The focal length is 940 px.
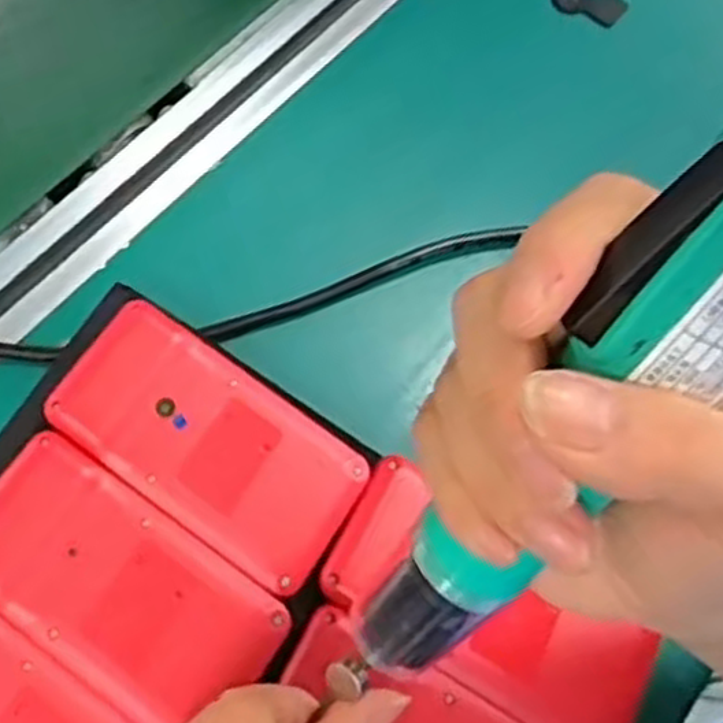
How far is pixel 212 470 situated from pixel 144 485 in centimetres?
2.7

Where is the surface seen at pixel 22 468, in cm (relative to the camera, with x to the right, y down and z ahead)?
(-13.1, 4.1, 35.8)

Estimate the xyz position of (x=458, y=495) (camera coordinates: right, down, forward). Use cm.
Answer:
(2.1, 2.9, 21.9)

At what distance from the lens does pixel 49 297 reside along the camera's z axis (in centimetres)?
41.3

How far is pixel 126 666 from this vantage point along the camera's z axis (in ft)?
1.12

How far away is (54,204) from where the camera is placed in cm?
43.4

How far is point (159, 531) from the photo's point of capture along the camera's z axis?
35.9 cm

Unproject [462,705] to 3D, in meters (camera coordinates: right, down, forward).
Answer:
(0.034, 0.120, 0.361)

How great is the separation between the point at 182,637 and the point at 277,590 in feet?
0.12

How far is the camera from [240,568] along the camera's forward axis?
36.1 centimetres

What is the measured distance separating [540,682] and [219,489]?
0.14 metres

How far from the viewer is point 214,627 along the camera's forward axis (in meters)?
0.35

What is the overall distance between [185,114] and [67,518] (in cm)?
21.5

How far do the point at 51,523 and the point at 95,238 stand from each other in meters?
0.14

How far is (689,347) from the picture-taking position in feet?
0.61

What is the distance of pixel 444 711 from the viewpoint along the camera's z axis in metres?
0.36

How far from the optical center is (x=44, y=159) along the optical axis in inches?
17.80

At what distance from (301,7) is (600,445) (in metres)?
0.38
